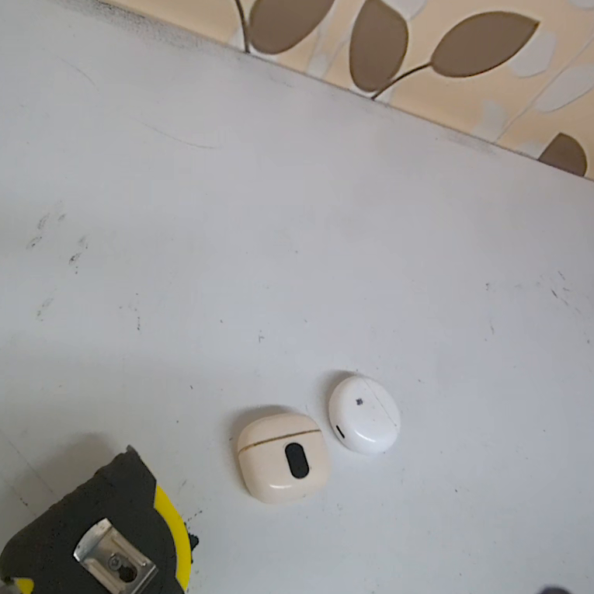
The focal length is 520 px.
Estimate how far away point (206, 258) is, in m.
0.369
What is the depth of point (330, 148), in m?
0.504
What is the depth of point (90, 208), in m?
0.348
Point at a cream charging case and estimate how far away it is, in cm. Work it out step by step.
Pixel: (280, 444)
Endpoints: (240, 469), (326, 447)
Size in pixels = √((326 − 240)² + (469 − 447)²) = 89 px
Physical size ≈ 5.2 cm
Depth = focal length × physical size ÷ size in pixels = 520 × 5.2 ÷ 89 = 30.4 cm
